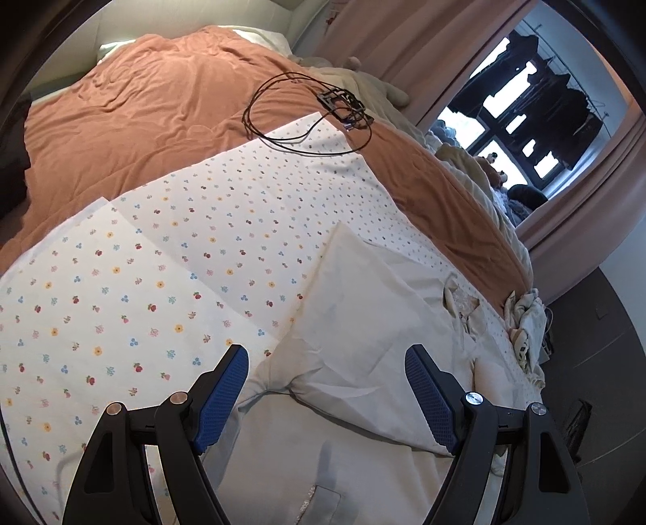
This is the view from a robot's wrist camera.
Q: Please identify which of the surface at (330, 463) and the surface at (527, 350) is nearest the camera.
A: The surface at (330, 463).
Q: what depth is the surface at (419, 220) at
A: 24.8 inches.
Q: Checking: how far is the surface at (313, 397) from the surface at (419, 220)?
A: 22.5 inches.
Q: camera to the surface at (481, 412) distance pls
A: 2.4 inches.
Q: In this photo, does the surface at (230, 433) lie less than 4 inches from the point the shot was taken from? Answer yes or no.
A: No.
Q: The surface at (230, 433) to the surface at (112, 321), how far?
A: 5.1 inches.
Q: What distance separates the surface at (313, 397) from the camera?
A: 7.9 inches.
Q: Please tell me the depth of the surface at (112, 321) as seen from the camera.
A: 5.7 inches.
